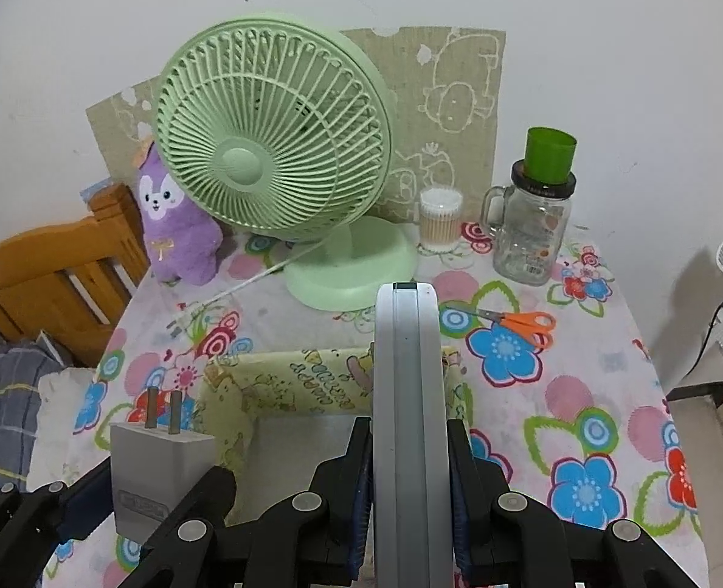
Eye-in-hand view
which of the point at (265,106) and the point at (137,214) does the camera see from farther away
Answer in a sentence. Between the point at (265,106) and the point at (137,214), the one lying at greater depth is the point at (137,214).
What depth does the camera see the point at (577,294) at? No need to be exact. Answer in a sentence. The z-distance from the camera to the point at (577,294) is 406 millimetres.
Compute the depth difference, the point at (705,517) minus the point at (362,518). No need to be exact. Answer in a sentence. Subtracting the depth of the point at (362,518) from that of the point at (705,517) gives 554 millimetres.
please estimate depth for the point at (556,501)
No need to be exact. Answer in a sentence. The point at (556,501) lies at roughly 247 millimetres from the camera.
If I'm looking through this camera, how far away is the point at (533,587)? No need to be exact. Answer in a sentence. The distance between the camera and the point at (533,587) comes out to 44 millimetres.
